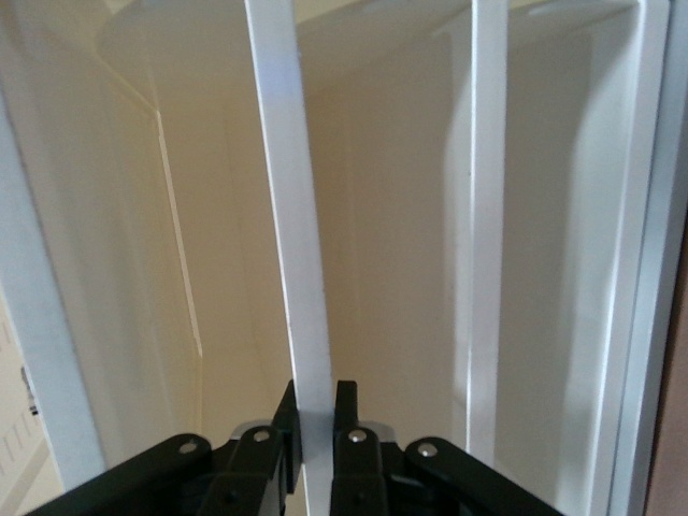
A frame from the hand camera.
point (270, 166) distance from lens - 4 inches
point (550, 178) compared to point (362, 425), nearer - point (362, 425)
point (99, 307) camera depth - 6 inches
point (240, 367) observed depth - 17 inches
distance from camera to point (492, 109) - 5 inches
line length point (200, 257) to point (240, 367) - 5 inches
